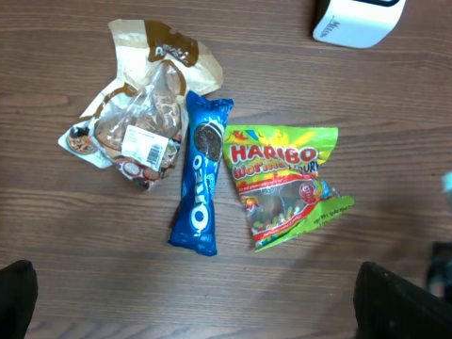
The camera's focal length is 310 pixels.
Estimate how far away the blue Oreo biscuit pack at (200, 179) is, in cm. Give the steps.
Real size ~ 18.1 cm
Edge pixels: (192, 249), (210, 101)
Size in the image = sqrt((210 - 192)**2 + (249 - 101)**2) = 149 px
Depth = focal length * real size / size in the image = 310 * 18.1 / 149 = 37.7 cm
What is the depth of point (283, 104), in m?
0.413
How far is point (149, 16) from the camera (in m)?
0.409
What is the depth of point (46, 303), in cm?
38.1
